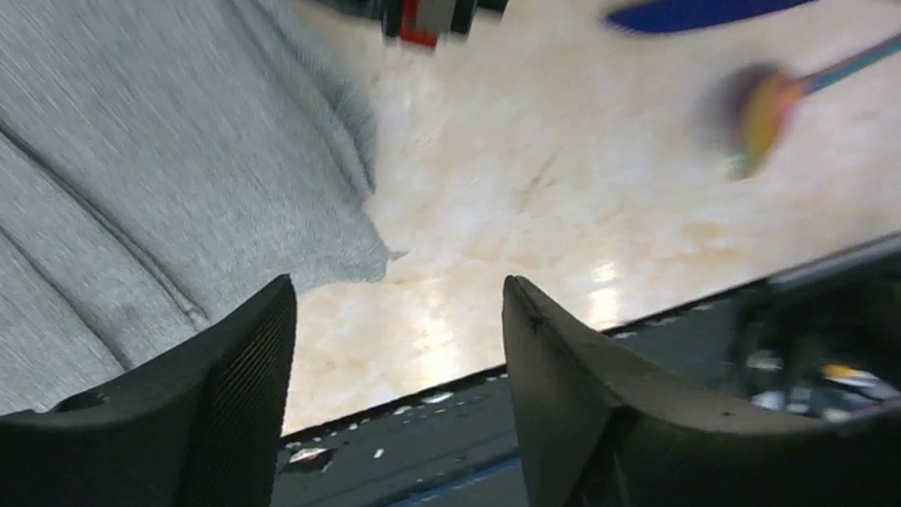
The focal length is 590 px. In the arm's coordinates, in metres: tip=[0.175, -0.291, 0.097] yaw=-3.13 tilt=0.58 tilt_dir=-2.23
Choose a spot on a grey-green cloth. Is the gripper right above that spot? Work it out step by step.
Grey-green cloth: at (94, 126)
Where the gripper would land: (318, 187)
Gap right in the picture ≈ -0.069 m
Gap up in the picture ≈ 0.030 m
Picture right, in the arm's axes = (cos(yaw), sin(yaw)) = (cos(-3.13), sin(-3.13)) = (-1.000, -0.012)
Picture up, in the arm's axes = (-sin(yaw), cos(yaw)) = (0.012, -1.000)
Move = gap right × picture right + gap up × picture up = -0.069 × (-1.000, -0.012) + 0.030 × (0.012, -1.000) = (0.069, -0.029) m
New position = tip + move = (0.175, -0.291) + (0.069, -0.029) = (0.244, -0.320) m
Distance to move = √(0.069² + (-0.029)²) = 0.075 m
Lined up (within 0.02 m)? 0.075 ≥ 0.02, so no
